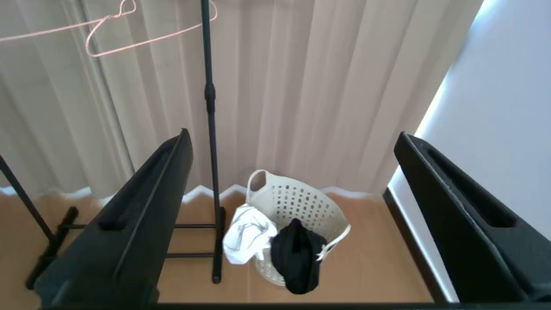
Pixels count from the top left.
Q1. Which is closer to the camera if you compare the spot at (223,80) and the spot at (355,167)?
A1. the spot at (223,80)

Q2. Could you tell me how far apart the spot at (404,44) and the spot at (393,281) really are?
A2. 105.6 centimeters

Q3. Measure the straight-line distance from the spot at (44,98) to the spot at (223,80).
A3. 73.9 centimeters

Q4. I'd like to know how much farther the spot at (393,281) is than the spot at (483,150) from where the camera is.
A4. 28.9 centimeters

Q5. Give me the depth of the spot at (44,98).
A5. 113.5 centimeters

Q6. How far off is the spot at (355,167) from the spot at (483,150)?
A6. 62.9 centimeters

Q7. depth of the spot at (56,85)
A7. 108.2 centimeters

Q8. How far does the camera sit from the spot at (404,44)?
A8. 109.5 centimeters

